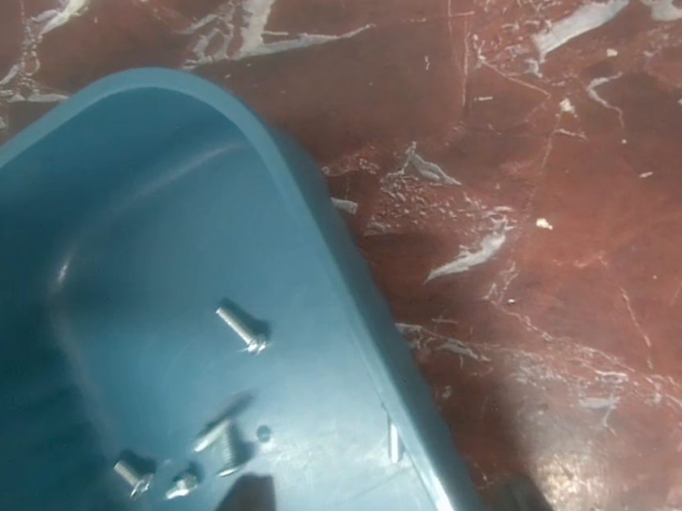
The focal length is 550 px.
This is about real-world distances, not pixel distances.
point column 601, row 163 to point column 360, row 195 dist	0.089 m
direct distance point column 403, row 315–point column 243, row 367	0.070 m
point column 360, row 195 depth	0.214 m
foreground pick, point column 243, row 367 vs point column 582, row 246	point column 582, row 246
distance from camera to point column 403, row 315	0.215 m
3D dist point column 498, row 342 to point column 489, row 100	0.084 m
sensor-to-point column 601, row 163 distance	0.185 m
